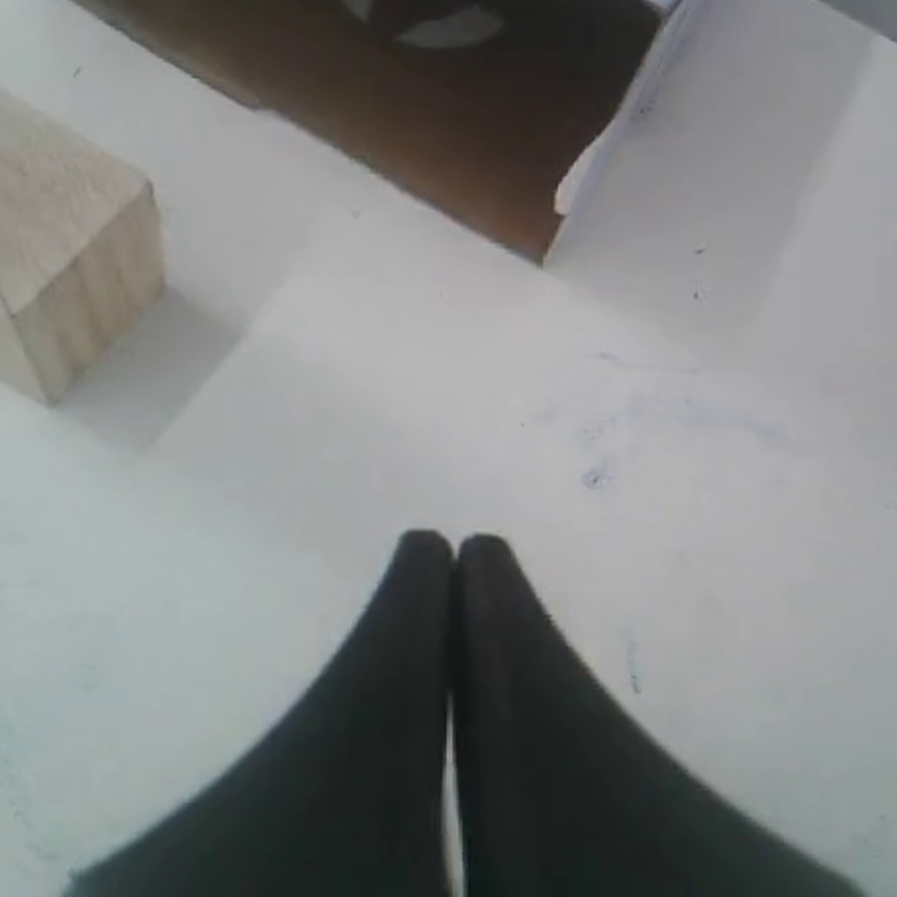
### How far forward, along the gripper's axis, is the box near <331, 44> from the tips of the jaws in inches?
For the fingertips to be even with the box near <331, 44>, the arm must advance 13.7 inches.

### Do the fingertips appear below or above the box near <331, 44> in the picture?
The fingertips appear below the box near <331, 44> in the picture.

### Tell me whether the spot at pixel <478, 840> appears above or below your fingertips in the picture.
In the picture, the spot at pixel <478, 840> is below the fingertips.

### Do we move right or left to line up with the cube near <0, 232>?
Relative to my fingers, the cube near <0, 232> is on my left.

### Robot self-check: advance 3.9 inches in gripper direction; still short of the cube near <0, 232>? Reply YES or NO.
YES

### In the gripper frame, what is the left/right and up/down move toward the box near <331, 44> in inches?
Aiming the tool tip at the box near <331, 44> without moving forward requires 2.2 inches to the left and 2.5 inches up.

